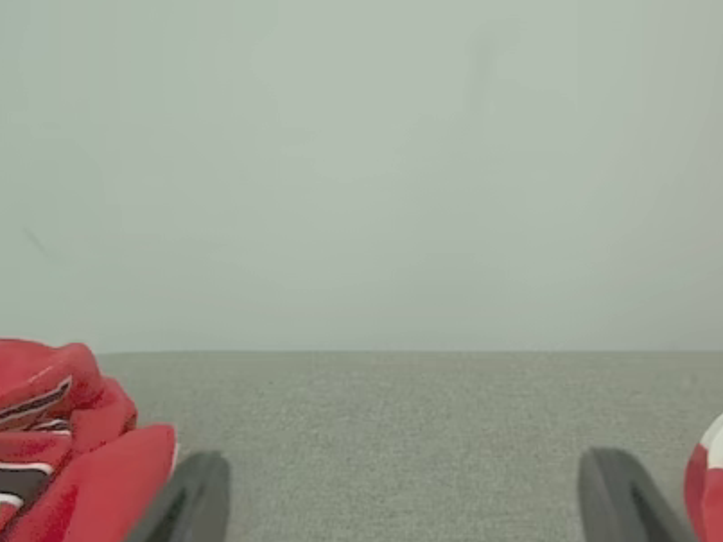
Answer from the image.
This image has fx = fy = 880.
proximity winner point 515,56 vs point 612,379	point 612,379
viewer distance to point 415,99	24.4 in
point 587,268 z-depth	25.1 in
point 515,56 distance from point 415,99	2.8 in
